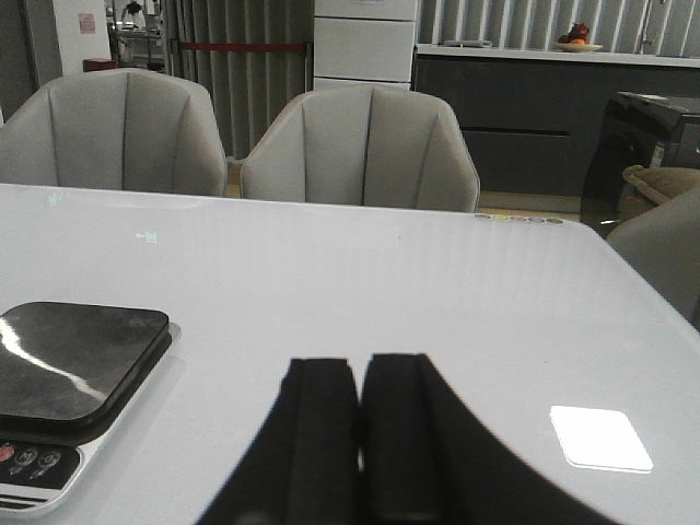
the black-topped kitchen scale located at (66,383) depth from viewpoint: 0.368 metres
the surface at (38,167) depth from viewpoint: 1.121 metres
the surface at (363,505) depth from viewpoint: 0.080 metres
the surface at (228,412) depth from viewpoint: 0.401 metres
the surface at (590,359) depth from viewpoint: 0.489 metres
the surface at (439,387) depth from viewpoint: 0.105 metres
